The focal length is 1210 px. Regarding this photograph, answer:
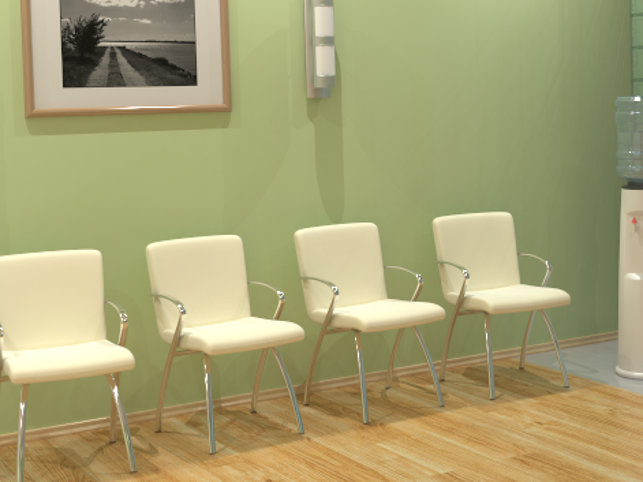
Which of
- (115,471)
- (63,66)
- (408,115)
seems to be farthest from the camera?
(408,115)

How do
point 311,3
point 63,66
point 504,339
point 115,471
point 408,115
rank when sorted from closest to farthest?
point 115,471 < point 63,66 < point 311,3 < point 408,115 < point 504,339

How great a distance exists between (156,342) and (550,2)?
9.81ft

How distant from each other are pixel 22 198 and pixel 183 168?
773mm

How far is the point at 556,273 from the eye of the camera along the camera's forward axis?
716 centimetres

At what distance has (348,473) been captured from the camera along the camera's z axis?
16.6ft

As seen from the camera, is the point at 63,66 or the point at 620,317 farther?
the point at 620,317

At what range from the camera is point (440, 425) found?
18.7ft

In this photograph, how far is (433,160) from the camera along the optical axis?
6691 millimetres

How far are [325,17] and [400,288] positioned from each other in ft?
5.09

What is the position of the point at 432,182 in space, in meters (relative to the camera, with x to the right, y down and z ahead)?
(0.61, -0.32, 6.70)

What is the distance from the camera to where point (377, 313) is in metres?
5.84

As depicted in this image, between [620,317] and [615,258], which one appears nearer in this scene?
[620,317]

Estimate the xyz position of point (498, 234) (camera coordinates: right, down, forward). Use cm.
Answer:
(98, -3, 664)

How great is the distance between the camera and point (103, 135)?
5.84 m

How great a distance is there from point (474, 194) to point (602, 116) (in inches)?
41.3

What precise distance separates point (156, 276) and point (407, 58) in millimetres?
1854

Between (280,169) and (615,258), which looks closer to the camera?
(280,169)

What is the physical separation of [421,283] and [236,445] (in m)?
1.25

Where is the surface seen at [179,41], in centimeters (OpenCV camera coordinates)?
(-69, -97, 596)

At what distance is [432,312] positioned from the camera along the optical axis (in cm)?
591

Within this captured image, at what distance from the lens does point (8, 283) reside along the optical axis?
549cm

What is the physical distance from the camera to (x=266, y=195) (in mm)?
6252
